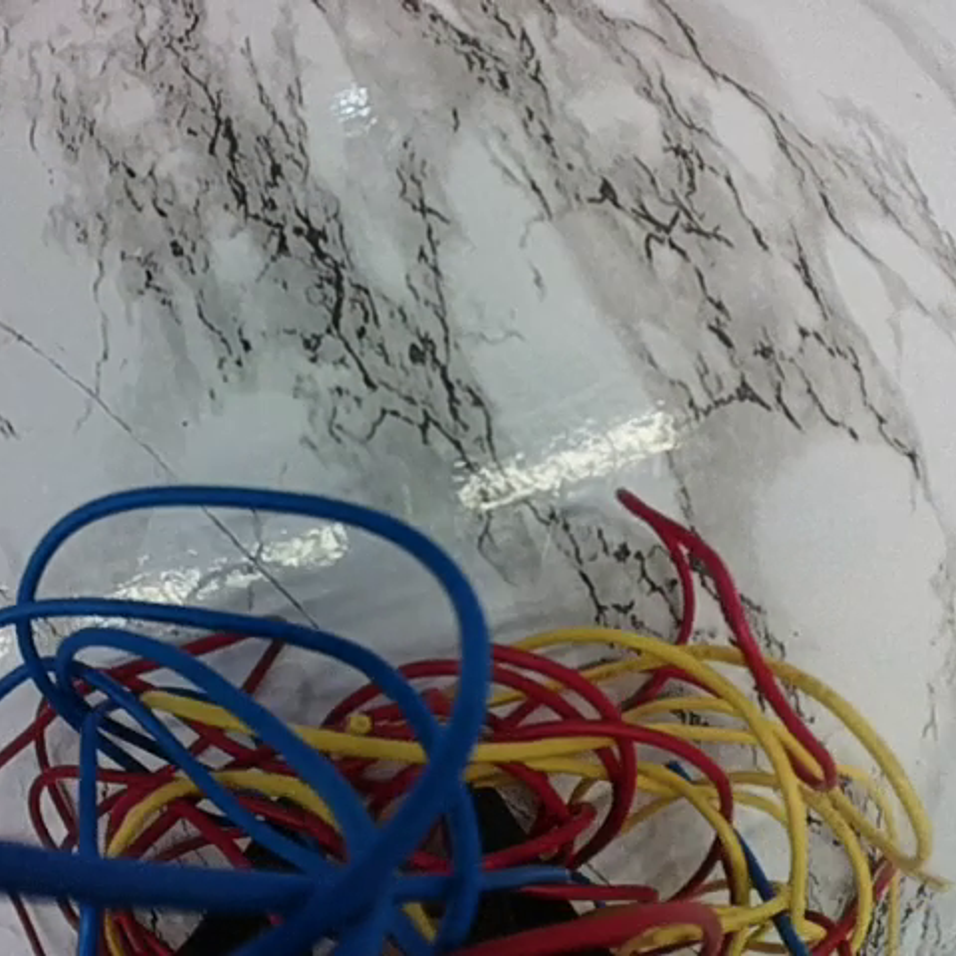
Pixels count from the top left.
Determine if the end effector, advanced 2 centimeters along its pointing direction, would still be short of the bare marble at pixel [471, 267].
Yep

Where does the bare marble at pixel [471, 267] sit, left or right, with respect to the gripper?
right

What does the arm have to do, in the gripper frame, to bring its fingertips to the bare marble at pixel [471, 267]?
Right 1.3 centimeters, up 7.0 centimeters, forward 4.9 centimeters

